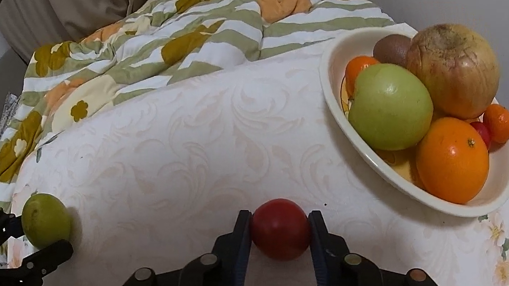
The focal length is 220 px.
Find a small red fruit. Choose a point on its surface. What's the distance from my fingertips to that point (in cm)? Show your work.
Where the fingertips would meet: at (279, 223), depth ≈ 12.9 cm
Small red fruit: at (280, 228), depth ≈ 10.2 cm
Forward = object depth - fingertip depth = 10.2 - 12.9 = -2.7 cm
Right of the fingertips ≈ 0.0 cm
Down from the fingertips ≈ -0.5 cm
Total distance = sqrt(forward^2 + right^2 + down^2) = sqrt((-2.7)^2 + 0.0^2 + (-0.5)^2) = 2.7 cm
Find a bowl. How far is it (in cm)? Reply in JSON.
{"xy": [378, 165], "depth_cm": 11.0}
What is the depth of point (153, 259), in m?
0.12
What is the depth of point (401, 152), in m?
0.14
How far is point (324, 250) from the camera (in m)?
0.08
